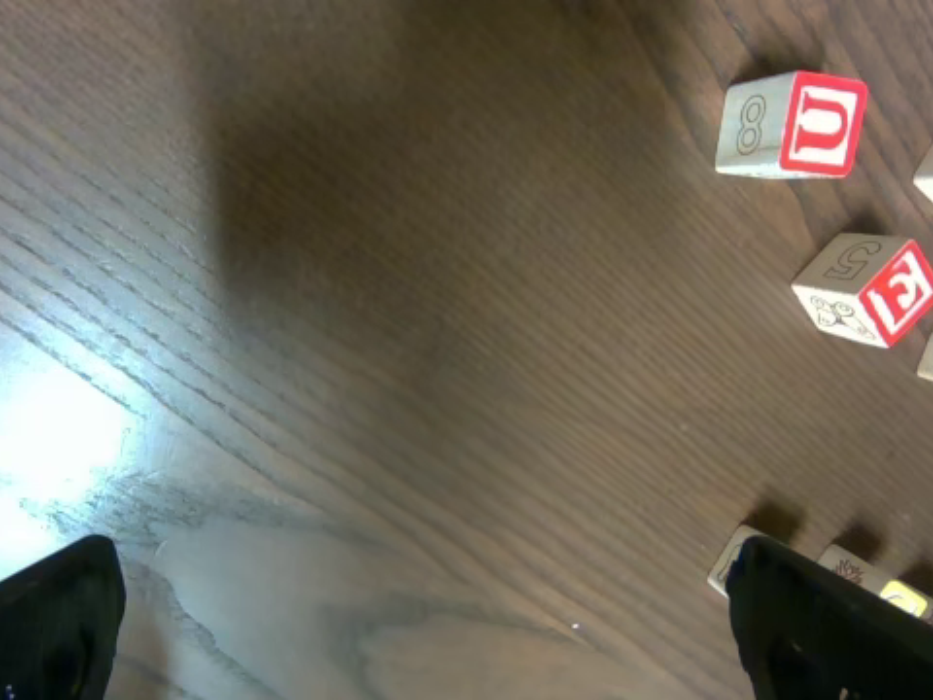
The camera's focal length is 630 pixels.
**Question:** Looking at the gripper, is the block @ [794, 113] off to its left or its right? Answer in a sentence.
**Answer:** For alignment with the block @ [794, 113], the direction of travel is right.

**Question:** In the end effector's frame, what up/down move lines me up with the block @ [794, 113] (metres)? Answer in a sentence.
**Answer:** The up/down offset of the block @ [794, 113] from the tool axis, in the gripper's own frame, is 0.052 metres up.

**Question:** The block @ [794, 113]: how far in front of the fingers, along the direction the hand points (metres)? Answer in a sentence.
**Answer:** Along the tool axis, the block @ [794, 113] sits beyond the tool tip by 0.142 metres.

